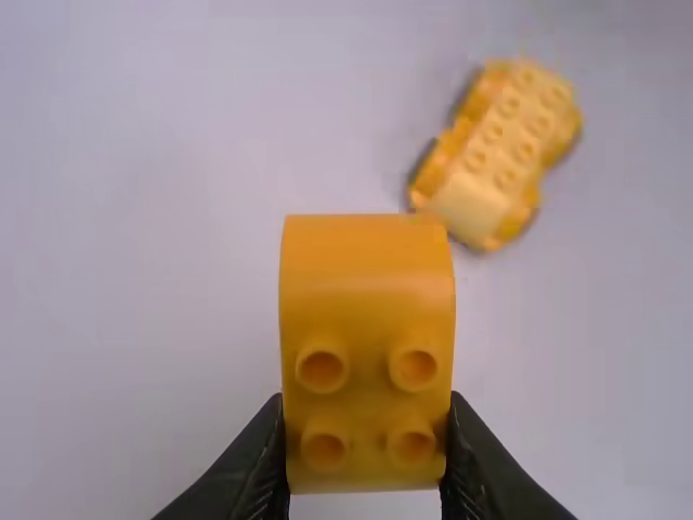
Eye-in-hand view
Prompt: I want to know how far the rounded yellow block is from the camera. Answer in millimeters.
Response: Roughly 75 millimetres.

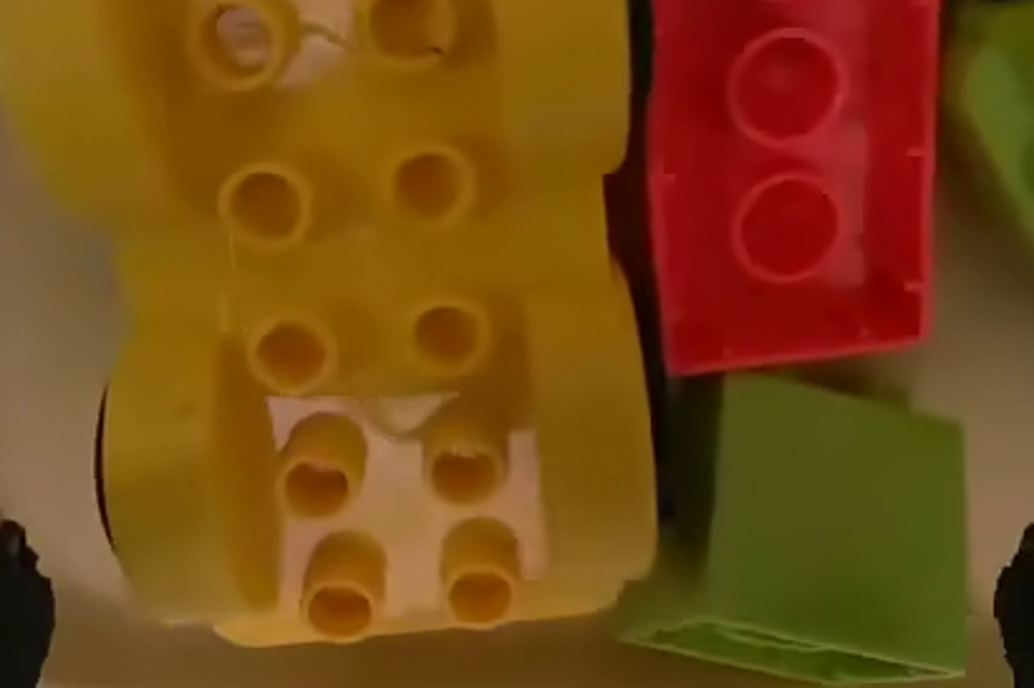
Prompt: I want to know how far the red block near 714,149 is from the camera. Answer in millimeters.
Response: Roughly 110 millimetres.

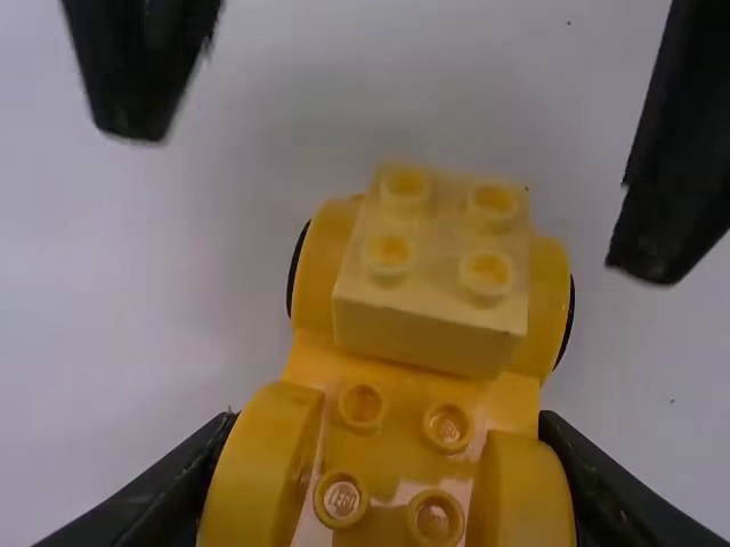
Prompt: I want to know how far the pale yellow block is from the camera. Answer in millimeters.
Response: Roughly 74 millimetres.

